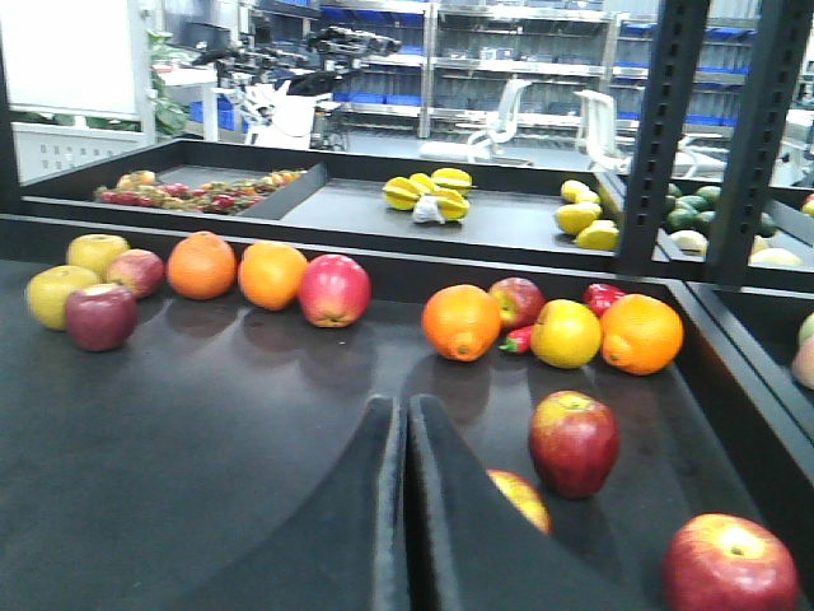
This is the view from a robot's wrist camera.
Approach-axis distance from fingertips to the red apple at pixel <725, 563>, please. Close to 7.9 inches.
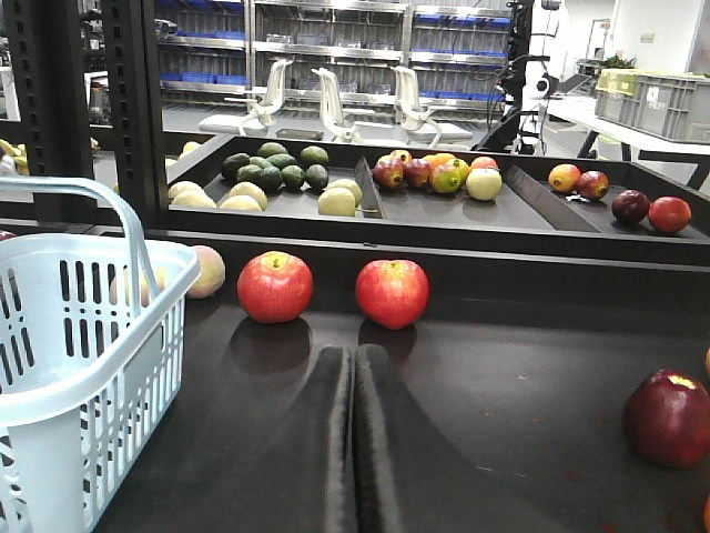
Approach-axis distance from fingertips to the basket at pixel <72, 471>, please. Close to 7.4 inches.
